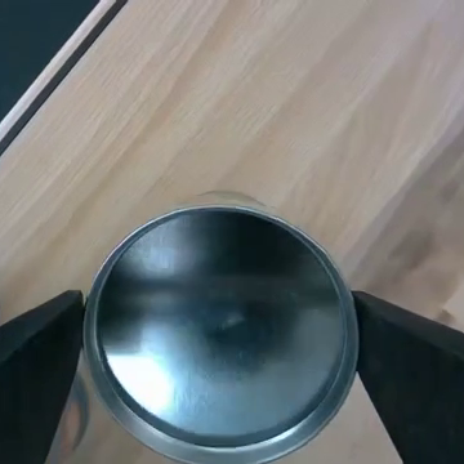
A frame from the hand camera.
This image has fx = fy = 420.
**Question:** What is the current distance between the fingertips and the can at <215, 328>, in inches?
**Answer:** 0.2 in

